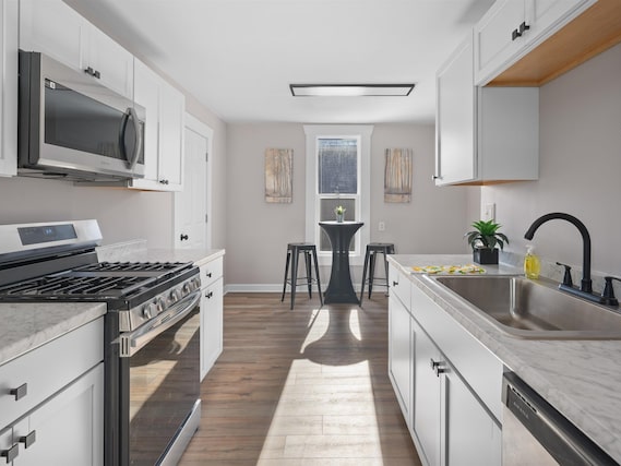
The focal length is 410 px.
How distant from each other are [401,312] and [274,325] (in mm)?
2110

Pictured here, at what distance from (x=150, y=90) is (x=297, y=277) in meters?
3.46

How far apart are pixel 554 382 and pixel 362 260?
4994 millimetres

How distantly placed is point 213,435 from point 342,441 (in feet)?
2.22

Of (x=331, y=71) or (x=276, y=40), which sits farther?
(x=331, y=71)

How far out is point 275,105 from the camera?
15.3 ft

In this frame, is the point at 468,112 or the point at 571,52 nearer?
the point at 571,52

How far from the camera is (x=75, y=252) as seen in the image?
2.14m

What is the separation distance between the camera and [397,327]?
2.41 metres

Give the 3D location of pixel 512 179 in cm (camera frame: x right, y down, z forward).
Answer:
(107, -28, 214)

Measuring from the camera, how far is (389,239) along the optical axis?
566cm

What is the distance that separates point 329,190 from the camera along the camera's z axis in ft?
18.9

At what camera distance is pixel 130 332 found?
4.63 feet

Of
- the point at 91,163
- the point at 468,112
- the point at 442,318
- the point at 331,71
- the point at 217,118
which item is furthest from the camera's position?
the point at 217,118

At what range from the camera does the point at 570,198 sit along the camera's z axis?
1822 millimetres

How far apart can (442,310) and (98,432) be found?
3.97 ft

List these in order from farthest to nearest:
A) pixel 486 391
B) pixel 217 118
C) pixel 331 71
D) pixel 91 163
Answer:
pixel 217 118 > pixel 331 71 > pixel 91 163 > pixel 486 391

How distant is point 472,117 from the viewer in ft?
6.95

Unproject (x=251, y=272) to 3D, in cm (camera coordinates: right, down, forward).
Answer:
(-82, 55, 573)

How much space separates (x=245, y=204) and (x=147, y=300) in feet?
13.9

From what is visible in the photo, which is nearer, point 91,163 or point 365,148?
point 91,163

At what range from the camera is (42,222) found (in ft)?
6.94

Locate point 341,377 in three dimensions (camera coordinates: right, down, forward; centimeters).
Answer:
(22, 101, 288)
